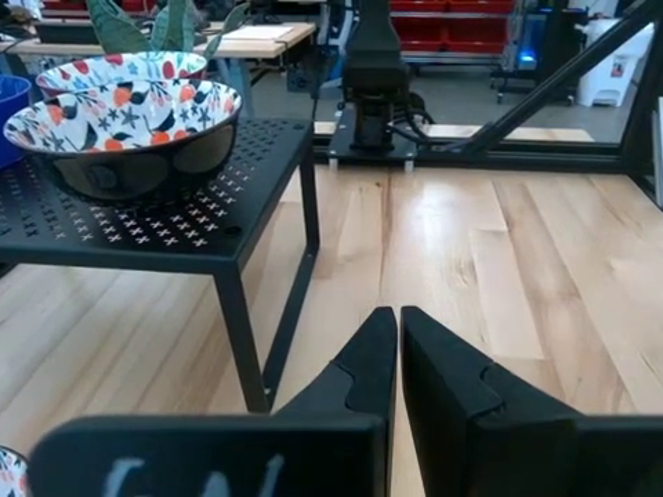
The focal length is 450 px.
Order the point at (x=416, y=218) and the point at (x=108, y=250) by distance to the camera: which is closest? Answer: point at (x=108, y=250)
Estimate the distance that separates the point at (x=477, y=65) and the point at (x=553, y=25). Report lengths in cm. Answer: 65.6
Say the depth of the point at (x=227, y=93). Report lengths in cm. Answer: 28.5
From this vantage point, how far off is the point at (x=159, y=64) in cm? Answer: 39.6
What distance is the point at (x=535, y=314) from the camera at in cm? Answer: 38.2
